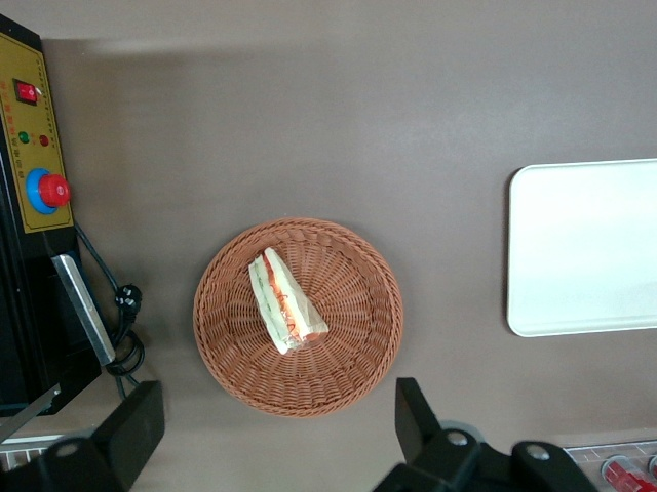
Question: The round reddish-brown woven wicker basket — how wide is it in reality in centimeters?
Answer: about 28.8 centimeters

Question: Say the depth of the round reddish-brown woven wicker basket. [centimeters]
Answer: about 58.7 centimeters

